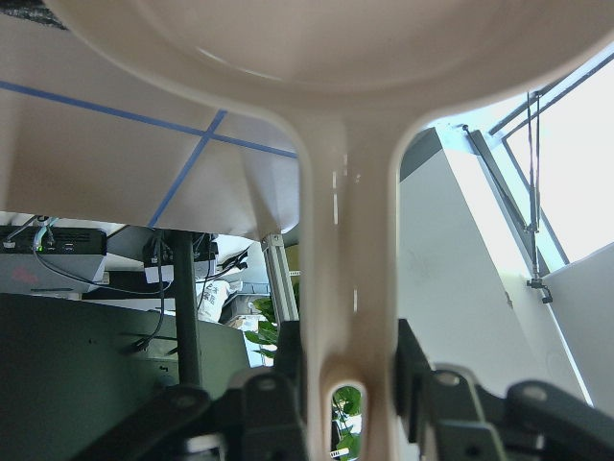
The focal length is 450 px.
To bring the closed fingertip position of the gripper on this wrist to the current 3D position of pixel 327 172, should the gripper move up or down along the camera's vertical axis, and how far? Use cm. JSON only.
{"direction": "up", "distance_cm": 5.7}

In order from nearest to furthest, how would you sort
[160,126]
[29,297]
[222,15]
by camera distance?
[222,15] < [160,126] < [29,297]

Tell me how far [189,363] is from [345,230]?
27.07 inches

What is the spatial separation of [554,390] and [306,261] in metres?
0.077

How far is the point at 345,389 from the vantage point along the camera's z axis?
153 mm

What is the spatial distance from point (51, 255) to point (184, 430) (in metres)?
0.791

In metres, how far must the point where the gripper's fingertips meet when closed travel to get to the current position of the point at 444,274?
1.779

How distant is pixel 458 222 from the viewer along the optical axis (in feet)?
5.907

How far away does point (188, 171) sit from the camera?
0.611 metres

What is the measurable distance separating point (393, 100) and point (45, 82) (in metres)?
0.418

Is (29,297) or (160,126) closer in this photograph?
(160,126)

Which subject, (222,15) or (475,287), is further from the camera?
(475,287)

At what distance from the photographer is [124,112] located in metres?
0.498

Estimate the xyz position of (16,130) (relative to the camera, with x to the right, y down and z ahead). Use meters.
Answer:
(-0.325, -0.108, 0.486)

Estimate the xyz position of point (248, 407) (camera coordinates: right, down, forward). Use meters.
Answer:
(-0.014, 0.037, 0.094)

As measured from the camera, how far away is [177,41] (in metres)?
0.187

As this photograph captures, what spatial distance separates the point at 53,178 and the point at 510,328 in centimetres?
156.5

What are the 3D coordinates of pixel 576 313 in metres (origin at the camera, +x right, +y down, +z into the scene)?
(0.991, 0.319, 1.696)

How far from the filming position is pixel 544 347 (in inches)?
63.87

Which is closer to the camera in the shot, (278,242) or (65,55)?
(65,55)

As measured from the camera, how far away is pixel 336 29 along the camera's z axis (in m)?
0.194

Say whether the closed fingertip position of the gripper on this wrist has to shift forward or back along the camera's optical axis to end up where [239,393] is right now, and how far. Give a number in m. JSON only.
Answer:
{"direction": "back", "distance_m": 0.055}

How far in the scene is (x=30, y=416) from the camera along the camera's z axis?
59.5 centimetres

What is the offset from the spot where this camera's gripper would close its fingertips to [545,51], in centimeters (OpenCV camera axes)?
(7.2, -10.3, 0.3)

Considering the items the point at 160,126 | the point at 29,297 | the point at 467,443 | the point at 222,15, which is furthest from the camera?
the point at 29,297

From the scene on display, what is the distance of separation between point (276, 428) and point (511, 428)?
54mm

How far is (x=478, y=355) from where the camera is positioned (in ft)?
5.711
